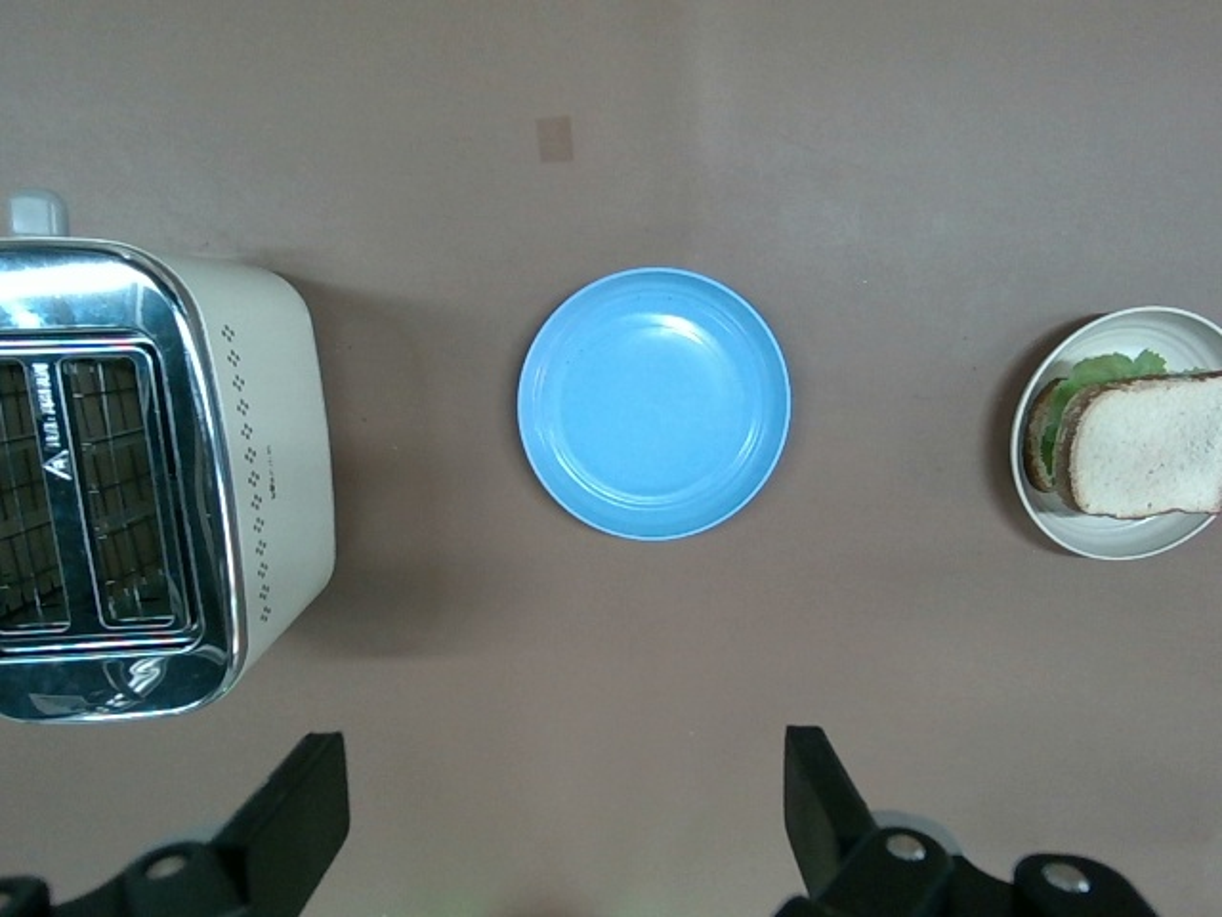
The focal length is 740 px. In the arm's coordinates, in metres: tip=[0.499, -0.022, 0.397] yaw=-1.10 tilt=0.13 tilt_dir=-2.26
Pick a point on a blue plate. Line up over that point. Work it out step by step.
Blue plate: at (655, 381)
Going straight down, the gripper lands at: (575, 441)
Offset right in the picture ≈ 0.060 m
Offset up in the picture ≈ 0.043 m
Picture right, in the arm's axes = (cos(yaw), sin(yaw)) = (cos(-1.10), sin(-1.10)) = (0.454, -0.891)
Picture up, in the arm's axes = (-sin(yaw), cos(yaw)) = (0.891, 0.454)
Move = offset right × picture right + offset up × picture up = 0.060 × (0.454, -0.891) + 0.043 × (0.891, 0.454) = (0.066, -0.034) m
Goal = tip + move = (0.499, -0.022) + (0.066, -0.034) = (0.565, -0.056) m
Length of the move = √(0.066² + (-0.034)²) = 0.074 m
Lined up before the move (within 0.02 m)? 0.074 ≥ 0.02, so no
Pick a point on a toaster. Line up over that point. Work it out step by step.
Toaster: at (167, 514)
Going straight down, the gripper lands at: (575, 441)
Offset right in the picture ≈ -0.209 m
Offset up in the picture ≈ -0.003 m
Picture right, in the arm's axes = (cos(yaw), sin(yaw)) = (cos(-1.10), sin(-1.10)) = (0.454, -0.891)
Picture up, in the arm's axes = (-sin(yaw), cos(yaw)) = (0.891, 0.454)
Move = offset right × picture right + offset up × picture up = -0.209 × (0.454, -0.891) + (-0.003) × (0.891, 0.454) = (-0.098, 0.185) m
Goal = tip + move = (0.499, -0.022) + (-0.098, 0.185) = (0.401, 0.163) m
Length of the move = √((-0.098)² + 0.185²) = 0.209 m
Lined up before the move (within 0.02 m)? 0.209 ≥ 0.02, so no
